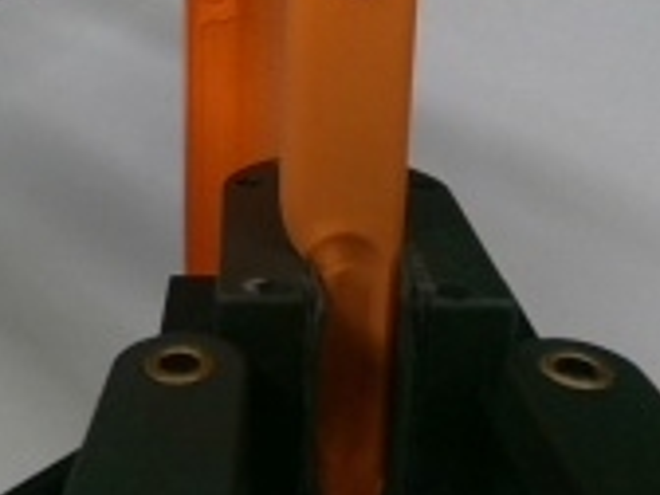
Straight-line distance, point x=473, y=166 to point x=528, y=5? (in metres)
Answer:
Going straight from point x=473, y=166 to point x=528, y=5 covers 0.085 m.
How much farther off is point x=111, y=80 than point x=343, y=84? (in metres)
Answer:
The depth of point x=111, y=80 exceeds that of point x=343, y=84 by 0.188 m.
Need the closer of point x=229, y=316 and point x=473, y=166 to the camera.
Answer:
Of point x=229, y=316 and point x=473, y=166, the lower depth value goes to point x=229, y=316.
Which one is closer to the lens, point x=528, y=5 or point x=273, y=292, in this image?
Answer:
Between point x=528, y=5 and point x=273, y=292, the one that comes first in depth is point x=273, y=292.
